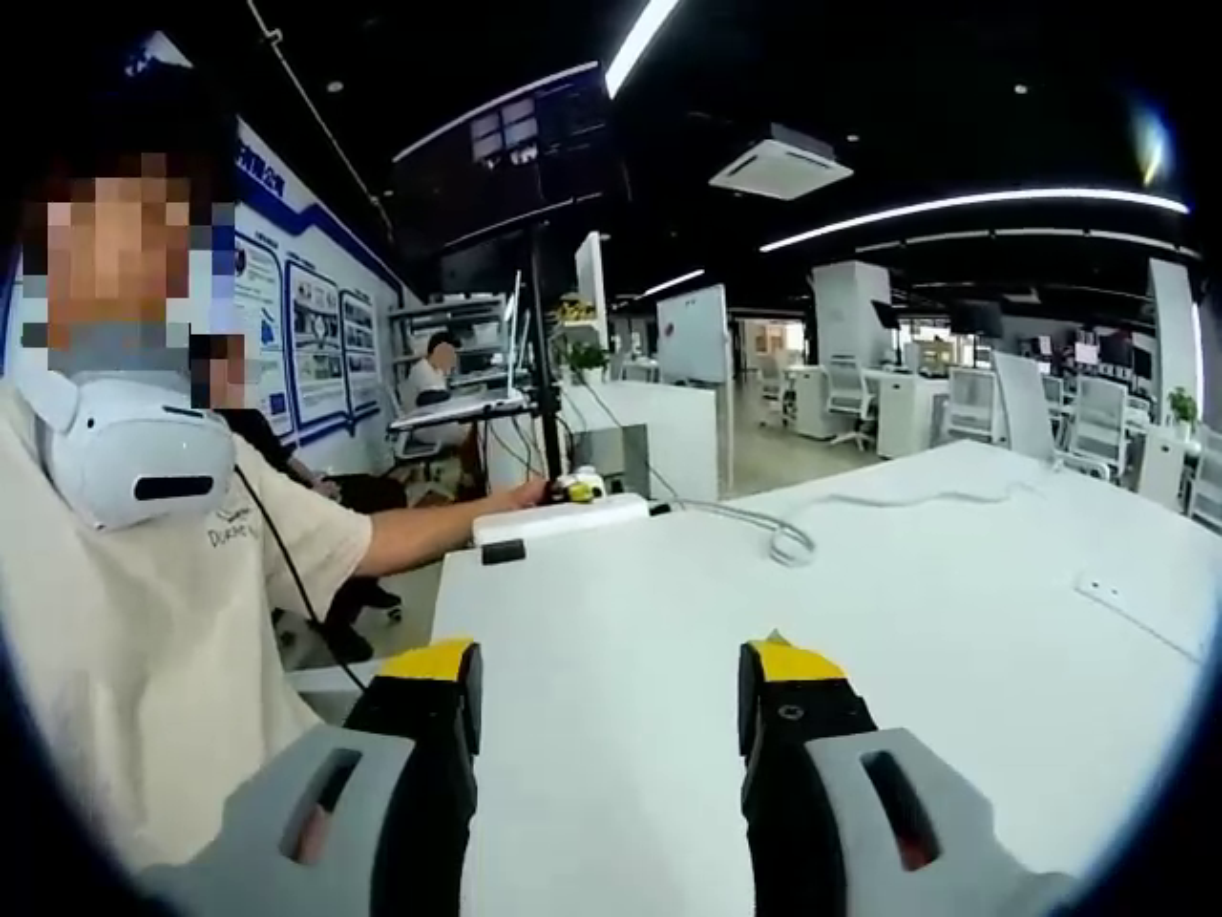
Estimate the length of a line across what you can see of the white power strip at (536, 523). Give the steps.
Physical span ≈ 22.3 cm
Edges: (475, 534), (648, 504)
Apparent span = √((648 − 475)² + (534 − 504)²) = 176 px
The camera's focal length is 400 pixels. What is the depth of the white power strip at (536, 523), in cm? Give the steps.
Depth = focal length × physical span ÷ apparent span = 400 × 22.3 ÷ 176 = 50.7 cm
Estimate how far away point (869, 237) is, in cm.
395.6
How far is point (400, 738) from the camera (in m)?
0.07
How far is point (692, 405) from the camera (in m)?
1.98
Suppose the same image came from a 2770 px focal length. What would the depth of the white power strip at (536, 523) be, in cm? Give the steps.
Depth = focal length × physical span ÷ apparent span = 2770 × 22.3 ÷ 176 = 351.0 cm
